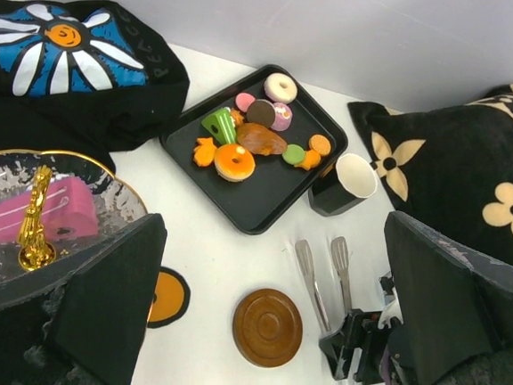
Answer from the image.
[request] If something is placed just right of the orange doughnut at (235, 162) in the picture, is it on the side of the orange doughnut that faces the dark cup?
[reply] yes
[request] With zero at the image's left edge, would a horizontal ruler reading at the orange doughnut exceed one at the dark cup?
[reply] no
[request] If you push the orange question-mark disc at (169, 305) toward the centre of the photo, on which side of it are you, right or left?
[reply] left
